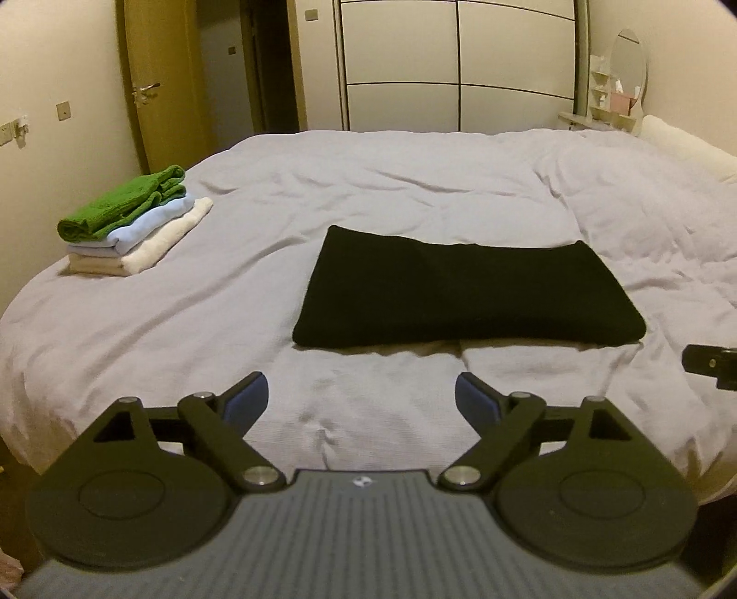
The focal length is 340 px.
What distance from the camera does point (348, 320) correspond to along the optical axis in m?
0.374

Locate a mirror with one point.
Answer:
(628,63)

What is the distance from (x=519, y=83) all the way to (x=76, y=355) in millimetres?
2622

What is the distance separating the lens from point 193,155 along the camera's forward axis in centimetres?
203.0

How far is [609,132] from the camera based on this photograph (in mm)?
1162

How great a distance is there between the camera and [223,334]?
15.08 inches

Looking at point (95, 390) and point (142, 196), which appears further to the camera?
point (142, 196)

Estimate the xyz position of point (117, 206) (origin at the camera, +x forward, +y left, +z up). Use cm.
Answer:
(50.2, 47.4, 16.9)

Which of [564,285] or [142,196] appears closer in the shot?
[564,285]

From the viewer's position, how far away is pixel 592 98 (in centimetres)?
168.9

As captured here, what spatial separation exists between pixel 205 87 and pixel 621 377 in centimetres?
282.0

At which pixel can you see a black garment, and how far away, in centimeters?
(465, 290), 40.5 centimeters

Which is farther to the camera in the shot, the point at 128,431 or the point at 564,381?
the point at 564,381

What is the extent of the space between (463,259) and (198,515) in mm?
459

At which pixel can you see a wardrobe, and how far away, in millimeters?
(456,69), 1891 millimeters

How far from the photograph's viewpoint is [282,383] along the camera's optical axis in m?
0.324

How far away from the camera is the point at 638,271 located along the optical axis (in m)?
0.466

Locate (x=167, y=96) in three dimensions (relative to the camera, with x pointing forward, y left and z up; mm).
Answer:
(1619, 1270, 1262)

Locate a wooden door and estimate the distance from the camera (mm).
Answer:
[152,88], 1461 mm

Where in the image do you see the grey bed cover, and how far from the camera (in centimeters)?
(184, 318), 40.6 centimeters

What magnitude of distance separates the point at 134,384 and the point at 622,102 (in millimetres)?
2411

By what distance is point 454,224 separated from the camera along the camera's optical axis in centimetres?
64.5
